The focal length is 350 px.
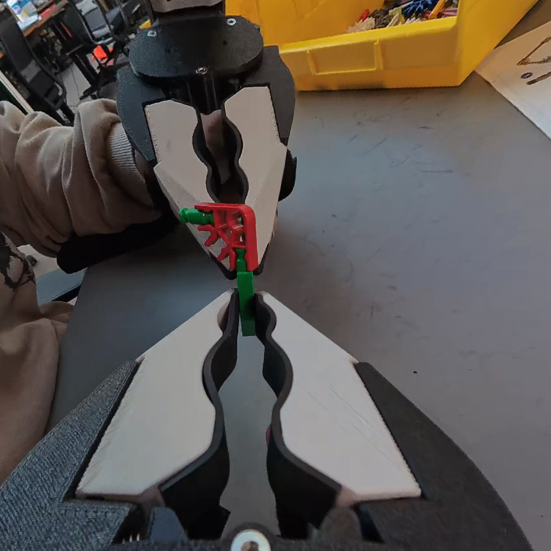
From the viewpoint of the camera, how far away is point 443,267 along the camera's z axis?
208 millimetres

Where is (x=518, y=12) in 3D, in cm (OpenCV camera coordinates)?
(19.2, -20.5, 33.4)

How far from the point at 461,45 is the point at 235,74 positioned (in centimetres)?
18.6

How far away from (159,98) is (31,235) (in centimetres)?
25.6

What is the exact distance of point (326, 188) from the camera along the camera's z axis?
301mm

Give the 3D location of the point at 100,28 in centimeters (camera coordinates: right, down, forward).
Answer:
(-167.8, -227.0, 358.1)

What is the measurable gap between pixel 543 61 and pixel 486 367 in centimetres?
25.7

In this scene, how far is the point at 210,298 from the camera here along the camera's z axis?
26.7cm

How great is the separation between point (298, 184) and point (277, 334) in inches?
9.31

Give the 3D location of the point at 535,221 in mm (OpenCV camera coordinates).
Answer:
(140, -26, 208)

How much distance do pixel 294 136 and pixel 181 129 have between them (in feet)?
0.720

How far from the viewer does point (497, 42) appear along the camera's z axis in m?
0.333

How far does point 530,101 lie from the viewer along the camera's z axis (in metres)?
0.275

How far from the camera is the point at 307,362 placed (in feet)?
0.308

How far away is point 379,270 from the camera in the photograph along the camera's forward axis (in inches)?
8.80

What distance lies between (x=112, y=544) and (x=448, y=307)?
0.610 ft

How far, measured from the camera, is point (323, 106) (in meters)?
0.396

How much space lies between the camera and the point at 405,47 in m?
0.309
